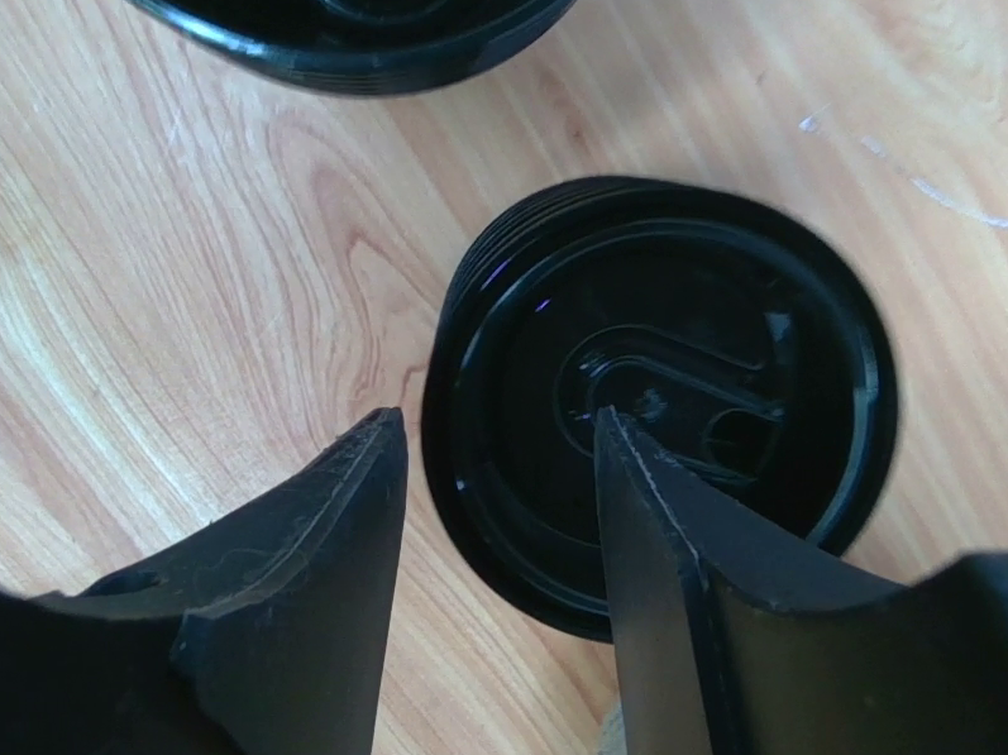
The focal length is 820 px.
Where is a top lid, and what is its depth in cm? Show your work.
Pixel: (692, 386)
Edges: (426, 472), (872, 303)
Span in the image = √((872 − 426)² + (472 − 303)²) = 477 px
Actual span ≈ 9.3 cm
Depth = focal length × actual span / span in the image = 820 × 9.3 / 477 = 16.0 cm
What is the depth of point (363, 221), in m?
0.23
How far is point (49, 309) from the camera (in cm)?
22.2
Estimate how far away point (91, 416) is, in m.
0.23
